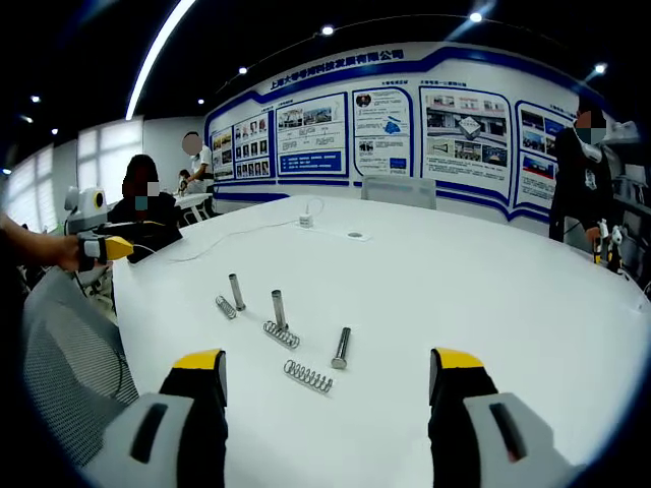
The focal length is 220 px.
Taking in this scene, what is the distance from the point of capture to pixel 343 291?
34.7 centimetres

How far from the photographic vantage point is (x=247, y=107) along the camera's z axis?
2.803 metres

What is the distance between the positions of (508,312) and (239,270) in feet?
1.688

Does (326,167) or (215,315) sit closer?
(215,315)

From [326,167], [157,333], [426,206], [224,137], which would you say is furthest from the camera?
[224,137]

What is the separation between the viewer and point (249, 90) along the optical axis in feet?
8.750

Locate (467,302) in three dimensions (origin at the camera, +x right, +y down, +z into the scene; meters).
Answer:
(0.229, 0.085, 0.295)

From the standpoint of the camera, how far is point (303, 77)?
2.136m

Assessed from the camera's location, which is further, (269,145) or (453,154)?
(269,145)

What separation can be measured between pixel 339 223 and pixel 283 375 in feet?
1.918

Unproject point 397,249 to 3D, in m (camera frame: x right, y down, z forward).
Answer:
(0.167, -0.005, 0.508)

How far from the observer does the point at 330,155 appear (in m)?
2.406

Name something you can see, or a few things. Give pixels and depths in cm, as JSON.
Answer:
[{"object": "table", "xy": [244, 252], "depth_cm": 50.3}]

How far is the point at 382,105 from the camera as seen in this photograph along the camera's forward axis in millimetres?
1837

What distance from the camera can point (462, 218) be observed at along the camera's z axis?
85.0 centimetres

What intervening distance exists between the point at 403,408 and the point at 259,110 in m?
3.658

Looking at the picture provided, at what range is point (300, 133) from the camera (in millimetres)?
2496

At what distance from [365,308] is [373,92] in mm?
2402
